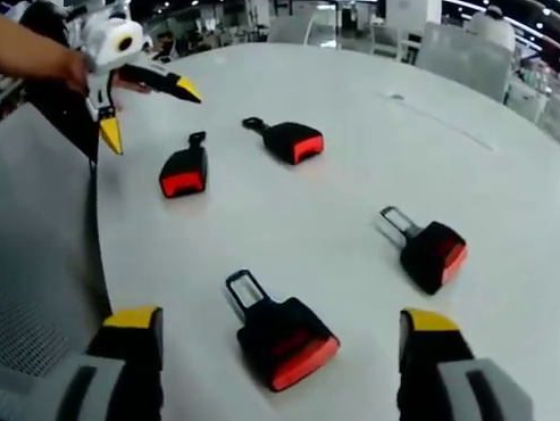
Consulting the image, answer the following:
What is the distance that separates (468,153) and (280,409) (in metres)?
0.427

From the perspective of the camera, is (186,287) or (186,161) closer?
(186,287)

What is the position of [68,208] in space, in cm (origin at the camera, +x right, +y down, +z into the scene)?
(-26.9, -0.1, 21.8)

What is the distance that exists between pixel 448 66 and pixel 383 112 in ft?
2.497

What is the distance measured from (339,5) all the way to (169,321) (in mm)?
6688

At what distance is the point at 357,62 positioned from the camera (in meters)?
0.772

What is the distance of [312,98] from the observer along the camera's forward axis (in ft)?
1.482

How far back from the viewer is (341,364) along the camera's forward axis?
0.422 feet

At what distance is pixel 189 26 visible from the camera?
4225 millimetres

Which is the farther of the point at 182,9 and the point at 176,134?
the point at 182,9

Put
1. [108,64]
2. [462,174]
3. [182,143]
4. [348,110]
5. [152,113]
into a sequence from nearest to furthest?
[108,64] < [462,174] < [182,143] < [348,110] < [152,113]

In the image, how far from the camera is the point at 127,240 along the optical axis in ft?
0.691

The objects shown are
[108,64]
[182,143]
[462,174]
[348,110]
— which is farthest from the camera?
[348,110]

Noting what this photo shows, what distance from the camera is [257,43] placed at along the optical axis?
1.379m

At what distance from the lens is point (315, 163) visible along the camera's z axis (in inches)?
11.10

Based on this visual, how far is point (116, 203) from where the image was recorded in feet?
0.832

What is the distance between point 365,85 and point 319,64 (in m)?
0.284

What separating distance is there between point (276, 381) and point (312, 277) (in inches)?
3.43

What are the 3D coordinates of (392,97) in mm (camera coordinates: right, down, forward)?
(262, -259, 468)

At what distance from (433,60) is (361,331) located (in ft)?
3.779

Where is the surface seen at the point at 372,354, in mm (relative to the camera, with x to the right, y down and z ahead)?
(62, 96, 131)

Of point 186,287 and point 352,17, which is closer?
point 186,287

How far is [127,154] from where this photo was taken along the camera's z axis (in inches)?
13.54
